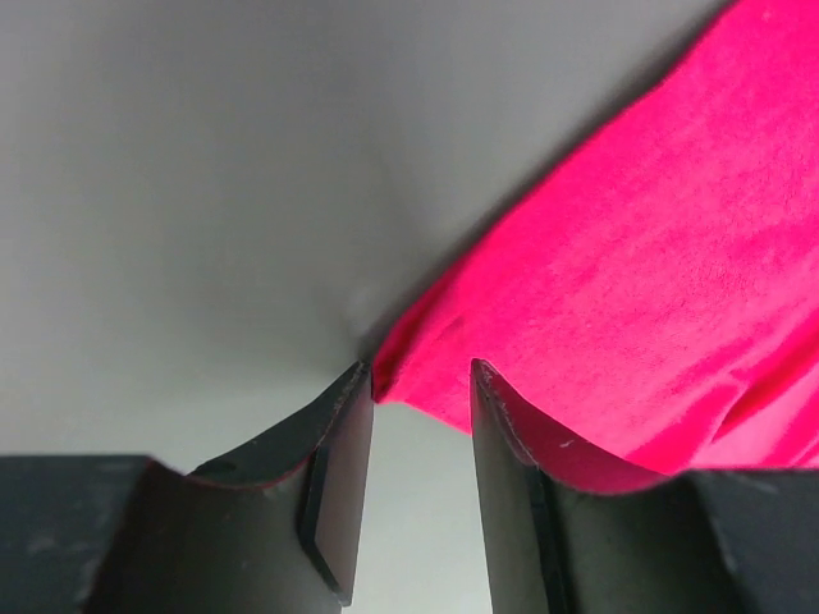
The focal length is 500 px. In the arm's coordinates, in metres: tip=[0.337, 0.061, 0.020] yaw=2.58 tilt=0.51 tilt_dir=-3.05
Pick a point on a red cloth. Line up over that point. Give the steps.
Red cloth: pixel (641, 297)
Going straight down, the gripper lands at: (412, 362)
Offset right in the image ≈ 0.089 m
Offset up in the image ≈ 0.002 m
Image right, in the arm's axes = (cos(yaw), sin(yaw)) = (cos(2.58), sin(2.58)) = (-0.846, 0.533)
Image up, in the arm's axes = (-sin(yaw), cos(yaw)) = (-0.533, -0.846)
Move = offset right × image right + offset up × image up = 0.089 × (-0.846, 0.533) + 0.002 × (-0.533, -0.846) = (-0.076, 0.046) m
New position = tip + move = (0.337, 0.061) + (-0.076, 0.046) = (0.261, 0.107) m
Distance to move = √((-0.076)² + 0.046²) = 0.089 m
Already lined up (within 0.02 m)? 0.089 ≥ 0.02, so no
